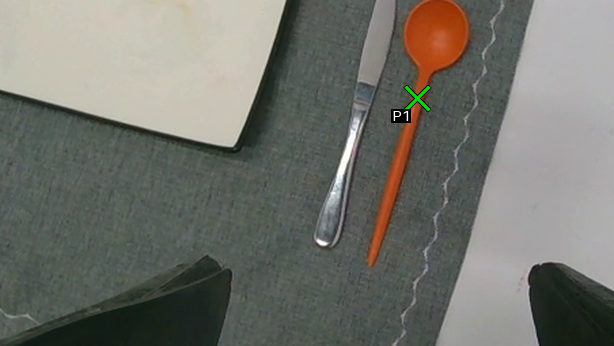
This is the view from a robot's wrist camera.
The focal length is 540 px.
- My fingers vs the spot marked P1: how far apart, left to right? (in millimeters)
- right by 22 mm
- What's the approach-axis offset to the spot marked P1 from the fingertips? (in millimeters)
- approximately 192 mm
